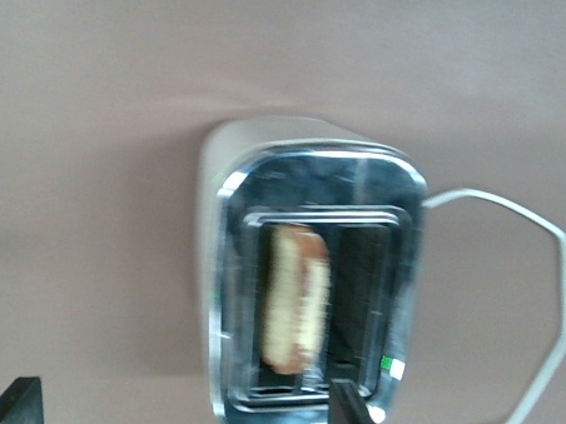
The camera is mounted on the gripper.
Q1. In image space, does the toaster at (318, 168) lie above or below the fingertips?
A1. Above

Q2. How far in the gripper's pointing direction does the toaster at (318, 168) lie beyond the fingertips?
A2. 167 mm

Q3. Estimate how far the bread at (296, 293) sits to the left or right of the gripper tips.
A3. Right: 62 mm

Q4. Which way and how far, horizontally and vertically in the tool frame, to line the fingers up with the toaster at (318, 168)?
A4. Right: 76 mm, then up: 72 mm

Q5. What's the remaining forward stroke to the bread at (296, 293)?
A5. 164 mm

